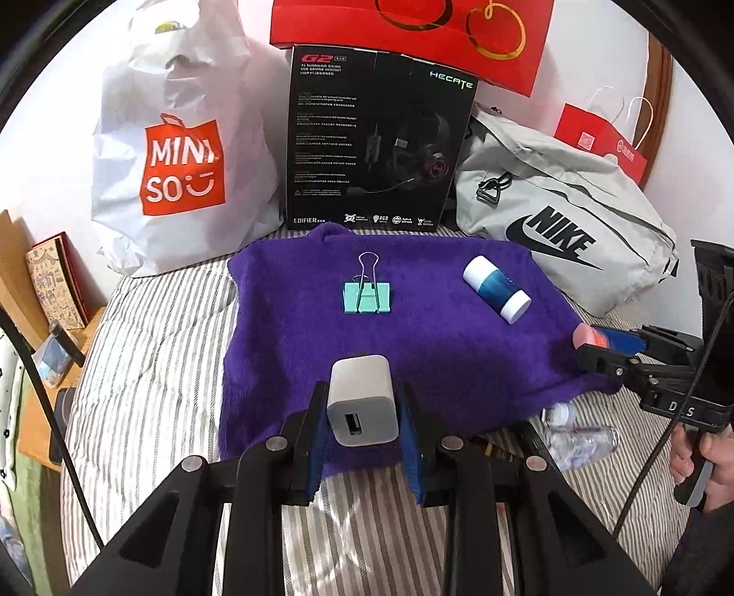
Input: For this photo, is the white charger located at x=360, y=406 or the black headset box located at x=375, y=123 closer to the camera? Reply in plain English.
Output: Looking at the white charger located at x=360, y=406 and the black headset box located at x=375, y=123, what sits nearer the lens is the white charger.
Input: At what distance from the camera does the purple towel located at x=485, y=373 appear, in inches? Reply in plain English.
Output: In this image, the depth of the purple towel located at x=485, y=373 is roughly 9 inches.
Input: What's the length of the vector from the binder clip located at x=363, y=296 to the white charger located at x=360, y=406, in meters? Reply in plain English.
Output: From the binder clip located at x=363, y=296 to the white charger located at x=360, y=406 it is 0.16 meters.
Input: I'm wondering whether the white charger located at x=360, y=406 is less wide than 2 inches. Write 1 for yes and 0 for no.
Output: 1
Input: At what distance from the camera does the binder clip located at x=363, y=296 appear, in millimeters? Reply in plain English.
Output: Relative to the camera, the binder clip located at x=363, y=296 sits at a depth of 253 millimeters.
